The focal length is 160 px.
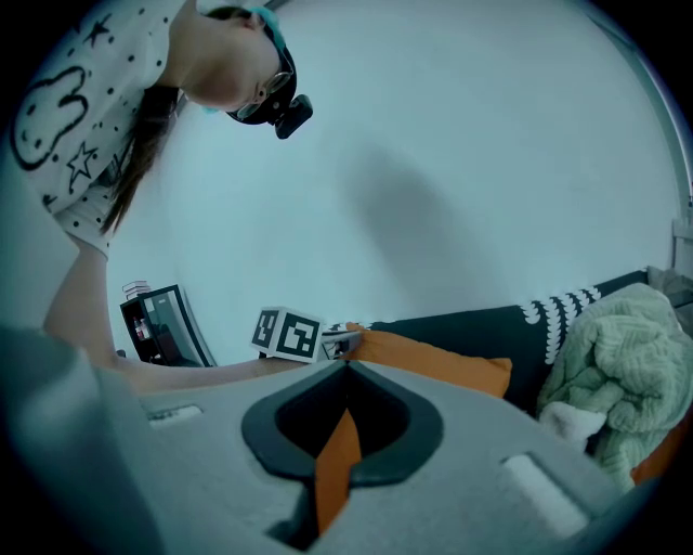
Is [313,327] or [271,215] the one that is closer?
[313,327]

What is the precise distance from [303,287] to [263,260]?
212 millimetres

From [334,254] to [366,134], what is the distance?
359 millimetres

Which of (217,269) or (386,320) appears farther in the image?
(217,269)

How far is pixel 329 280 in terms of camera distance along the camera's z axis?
518 mm

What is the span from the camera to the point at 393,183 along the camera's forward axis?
38.1 centimetres

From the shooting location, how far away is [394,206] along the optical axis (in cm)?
39.5

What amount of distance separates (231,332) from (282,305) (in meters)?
0.589

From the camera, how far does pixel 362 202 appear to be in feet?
1.385

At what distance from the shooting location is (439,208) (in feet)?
1.168

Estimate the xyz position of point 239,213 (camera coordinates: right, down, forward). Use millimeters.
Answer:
(-460, -282, 601)

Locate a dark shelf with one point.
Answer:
(162, 324)

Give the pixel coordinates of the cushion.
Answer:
[434, 362]

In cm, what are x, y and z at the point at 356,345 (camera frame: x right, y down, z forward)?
(1.8, 12.6, 29.7)

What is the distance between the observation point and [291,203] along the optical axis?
0.501m

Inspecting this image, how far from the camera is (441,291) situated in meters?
0.400

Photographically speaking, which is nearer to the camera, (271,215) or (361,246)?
(361,246)

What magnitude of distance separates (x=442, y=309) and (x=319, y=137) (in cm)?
62.5

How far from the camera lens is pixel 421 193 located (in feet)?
1.189
